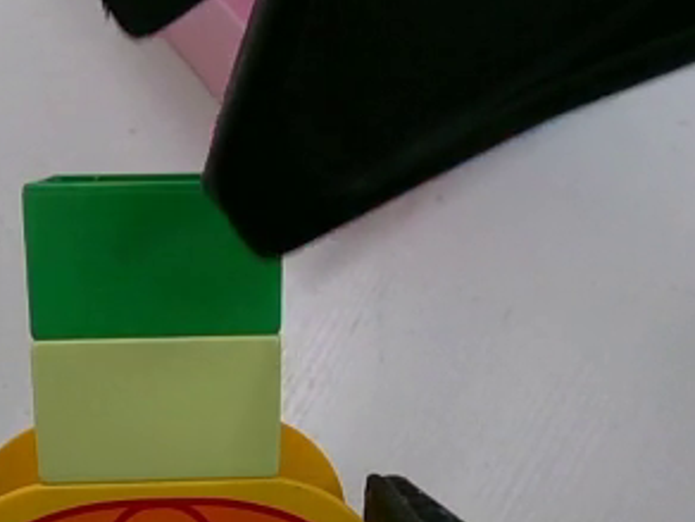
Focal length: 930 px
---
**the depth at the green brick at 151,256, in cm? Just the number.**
11.4

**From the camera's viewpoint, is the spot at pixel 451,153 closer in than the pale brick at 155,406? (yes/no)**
yes

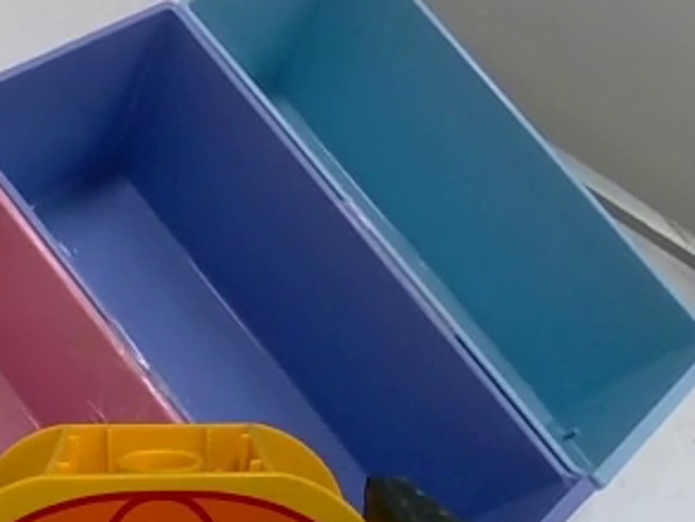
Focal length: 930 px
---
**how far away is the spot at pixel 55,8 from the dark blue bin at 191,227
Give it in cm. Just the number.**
10.3

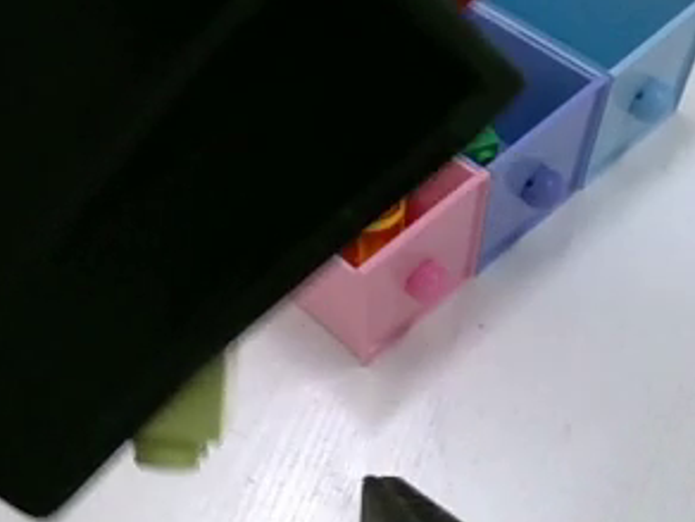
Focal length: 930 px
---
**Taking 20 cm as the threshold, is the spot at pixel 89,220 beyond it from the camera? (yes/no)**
no

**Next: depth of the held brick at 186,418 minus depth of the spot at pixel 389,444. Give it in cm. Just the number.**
-30.1

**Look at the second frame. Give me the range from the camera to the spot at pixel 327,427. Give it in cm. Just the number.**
28.9

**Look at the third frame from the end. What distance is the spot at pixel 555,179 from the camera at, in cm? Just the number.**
45.5

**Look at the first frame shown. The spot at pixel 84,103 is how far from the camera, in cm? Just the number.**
45.3

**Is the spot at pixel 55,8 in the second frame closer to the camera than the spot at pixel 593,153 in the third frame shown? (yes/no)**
yes

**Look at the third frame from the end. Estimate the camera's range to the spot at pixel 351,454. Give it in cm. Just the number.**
38.1

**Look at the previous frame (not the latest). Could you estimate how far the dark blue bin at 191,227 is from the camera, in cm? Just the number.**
29.1

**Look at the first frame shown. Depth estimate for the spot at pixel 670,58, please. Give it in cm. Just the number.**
8.3

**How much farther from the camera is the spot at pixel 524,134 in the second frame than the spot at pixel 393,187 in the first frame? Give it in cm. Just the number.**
20.2

